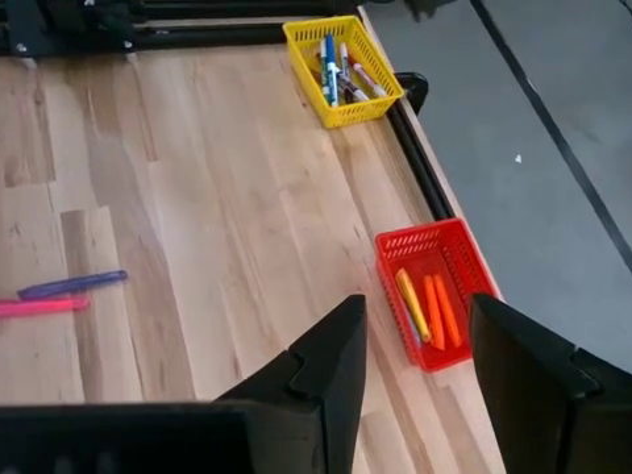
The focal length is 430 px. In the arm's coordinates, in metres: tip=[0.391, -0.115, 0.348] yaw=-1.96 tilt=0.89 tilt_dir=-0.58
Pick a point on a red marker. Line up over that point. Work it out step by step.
Red marker: at (3, 308)
Spot straight below the gripper: (310, 431)
Offset right in the image: about -0.284 m
Offset up in the image: about 0.092 m
Image right, in the arm's axes = (cos(yaw), sin(yaw)) = (cos(-1.96), sin(-1.96)) = (-0.379, -0.925)
Image up, in the arm's axes = (-sin(yaw), cos(yaw)) = (0.925, -0.379)
Move = offset right * image right + offset up * image up = -0.284 * (-0.379, -0.925) + 0.092 * (0.925, -0.379) = (0.193, 0.228) m
Goal = tip + move = (0.391, -0.115) + (0.193, 0.228) = (0.584, 0.113) m
Length of the move = sqrt(0.193^2 + 0.228^2) = 0.299 m
Lined up already (within 0.02 m)? 0.299 >= 0.02, so no
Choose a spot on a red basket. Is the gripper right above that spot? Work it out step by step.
Red basket: at (428, 249)
Spot straight below the gripper: (310, 431)
Offset right in the image: about 0.127 m
Offset up in the image: about 0.208 m
Image right, in the arm's axes = (cos(yaw), sin(yaw)) = (cos(-1.96), sin(-1.96)) = (-0.379, -0.925)
Image up, in the arm's axes = (-sin(yaw), cos(yaw)) = (0.925, -0.379)
Move = offset right * image right + offset up * image up = 0.127 * (-0.379, -0.925) + 0.208 * (0.925, -0.379) = (0.144, -0.196) m
Goal = tip + move = (0.391, -0.115) + (0.144, -0.196) = (0.535, -0.311) m
Length of the move = sqrt(0.144^2 + (-0.196)^2) = 0.243 m
Lined up (within 0.02 m)? 0.243 >= 0.02, so no
